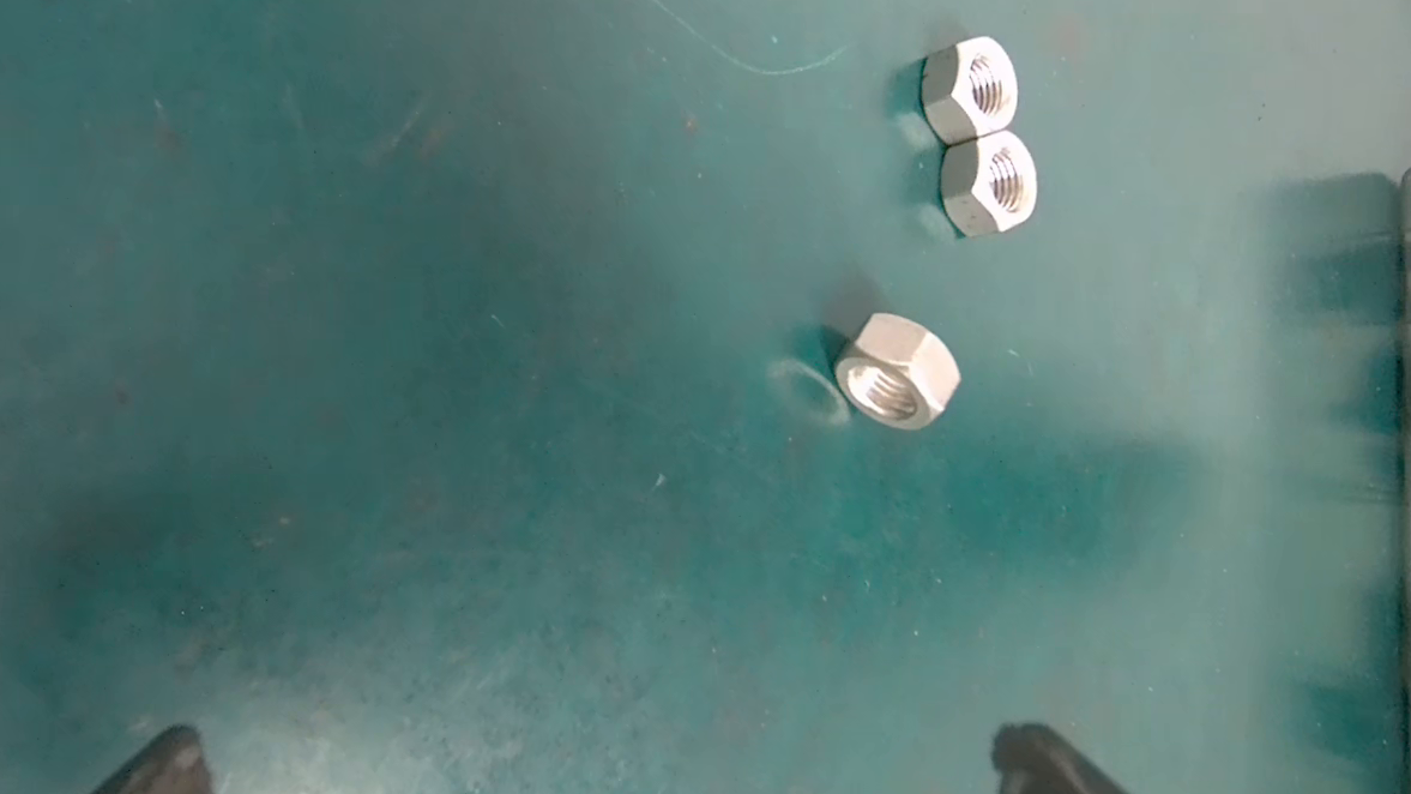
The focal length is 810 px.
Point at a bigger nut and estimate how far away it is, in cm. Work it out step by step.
Pixel: (897, 371)
Opposite edges: (867, 414), (930, 333)
Apparent span = √((930 − 867)² + (414 − 333)²) = 103 px
Real span ≈ 2.3 cm
Distance from the camera = focal length × real span ÷ apparent span = 810 × 2.3 ÷ 103 = 18.1 cm
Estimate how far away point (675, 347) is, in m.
0.169
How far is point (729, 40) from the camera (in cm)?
18.1
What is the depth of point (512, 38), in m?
0.155
